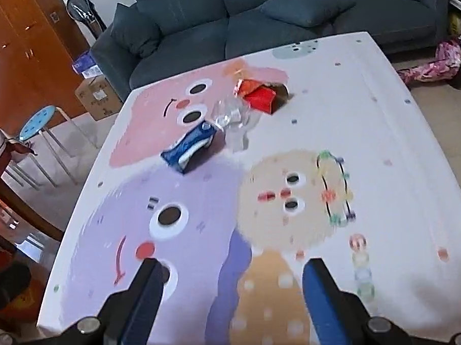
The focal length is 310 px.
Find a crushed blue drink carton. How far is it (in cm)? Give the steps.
Location: (199, 137)
Endpoints: (169, 165), (210, 123)
Size in the image = sqrt((210 - 169)**2 + (165 - 123)**2) = 59 px
Physical size ~ 10.0 cm
Depth = focal length * physical size / size in the image = 310 * 10.0 / 59 = 52.5 cm
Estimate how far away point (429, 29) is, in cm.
126.9
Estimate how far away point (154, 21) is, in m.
1.880
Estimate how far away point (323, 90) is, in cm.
55.0
